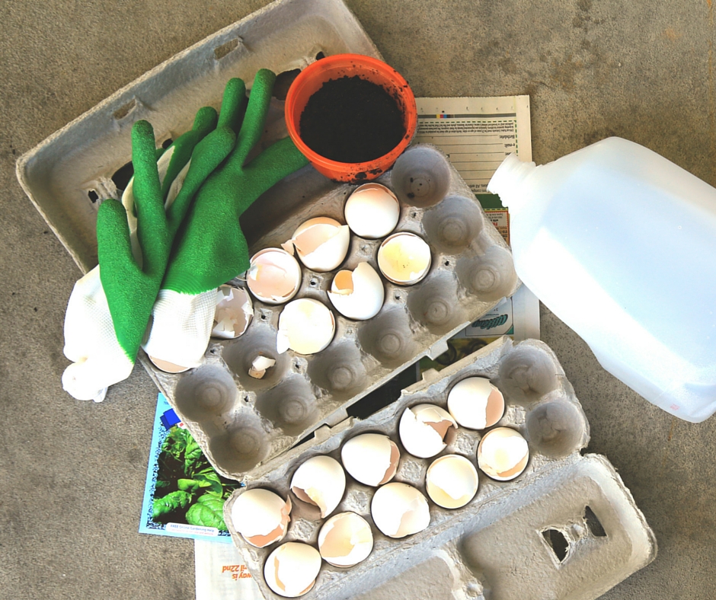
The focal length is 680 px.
Query: Let me know whether the gardening glove at [216, 236] is farther from the camera than 20 cm. Write 1 for yes and 0 for no.
Result: 1
Query: Depth check: is the newspaper page at [477, 164] in front of pixel [611, 283] from the camera's point of view? Write 1 for yes and 0 for no.
Result: 0
Query: Judge whether the eggshell half at [320, 483] lies more than 30 cm away from the camera. Write 1 for yes and 0 for no.
Result: 1
